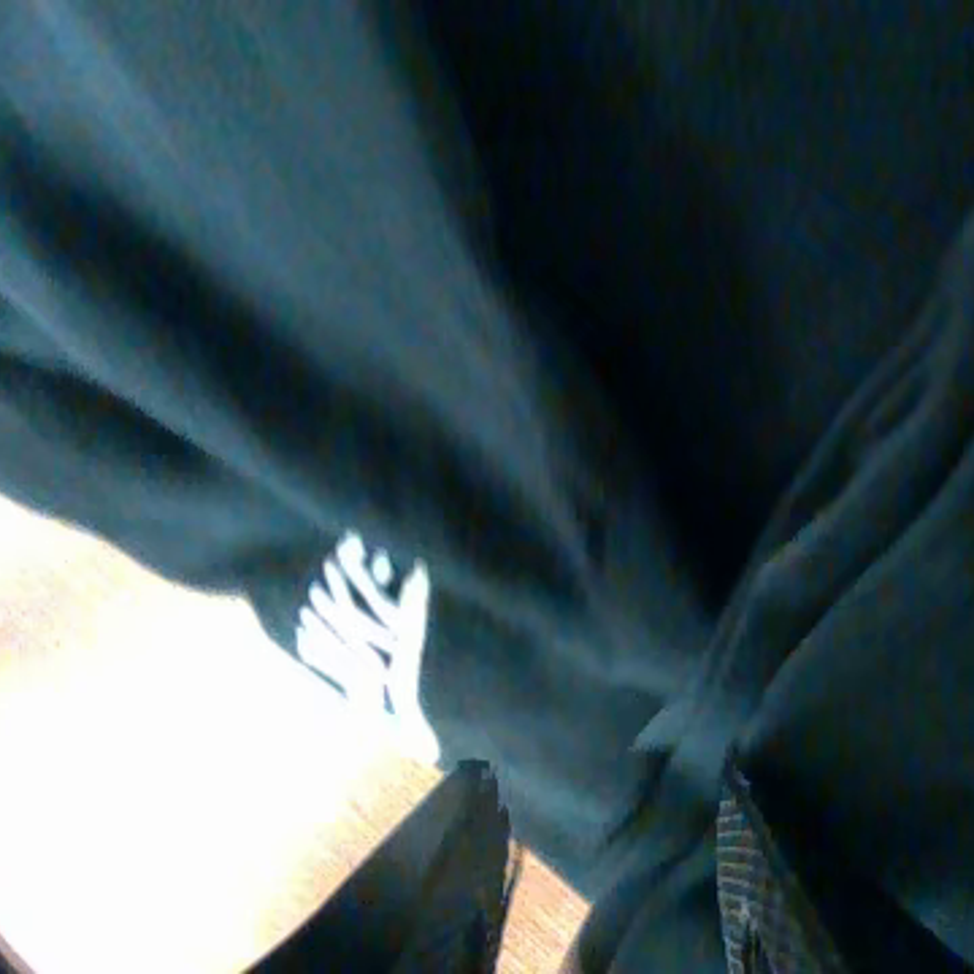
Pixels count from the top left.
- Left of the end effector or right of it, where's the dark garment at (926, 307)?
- Right
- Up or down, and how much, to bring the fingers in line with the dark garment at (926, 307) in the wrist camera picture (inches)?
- 2.1 inches up
